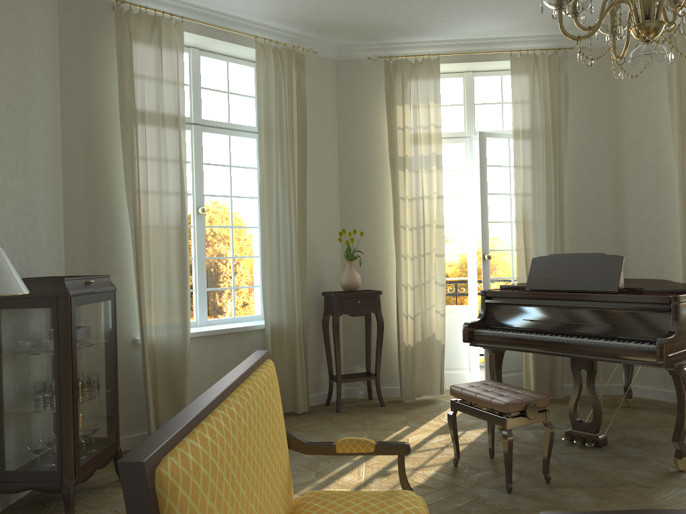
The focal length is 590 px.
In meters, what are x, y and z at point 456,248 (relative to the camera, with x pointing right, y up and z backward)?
(1.22, 0.09, -6.37)

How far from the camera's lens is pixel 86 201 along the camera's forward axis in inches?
176

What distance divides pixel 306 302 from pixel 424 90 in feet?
7.89

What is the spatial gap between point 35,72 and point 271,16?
6.82 ft

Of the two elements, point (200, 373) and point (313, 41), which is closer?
point (200, 373)

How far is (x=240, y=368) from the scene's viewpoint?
2037 millimetres

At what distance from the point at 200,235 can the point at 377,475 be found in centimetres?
267

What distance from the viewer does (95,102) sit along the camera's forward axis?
4522 mm

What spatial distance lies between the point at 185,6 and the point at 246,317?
2807 mm

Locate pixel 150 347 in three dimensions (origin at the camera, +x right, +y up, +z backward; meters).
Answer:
(-1.50, -0.71, -4.63)

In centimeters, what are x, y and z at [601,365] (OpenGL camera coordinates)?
(259, -109, -597)

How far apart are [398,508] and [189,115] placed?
14.0ft

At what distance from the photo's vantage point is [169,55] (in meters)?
4.74

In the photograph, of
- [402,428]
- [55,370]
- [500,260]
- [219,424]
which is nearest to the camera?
[219,424]

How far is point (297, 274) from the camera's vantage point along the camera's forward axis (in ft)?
18.1

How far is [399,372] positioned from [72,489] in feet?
11.0

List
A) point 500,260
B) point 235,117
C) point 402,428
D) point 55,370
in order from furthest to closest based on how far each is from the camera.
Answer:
point 500,260 → point 235,117 → point 402,428 → point 55,370

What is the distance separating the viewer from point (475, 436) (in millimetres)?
4736

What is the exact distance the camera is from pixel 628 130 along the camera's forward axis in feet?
19.2

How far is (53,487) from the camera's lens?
3340mm

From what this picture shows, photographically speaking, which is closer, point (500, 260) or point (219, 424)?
point (219, 424)

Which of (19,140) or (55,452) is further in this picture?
(19,140)

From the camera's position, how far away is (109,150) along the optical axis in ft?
15.0
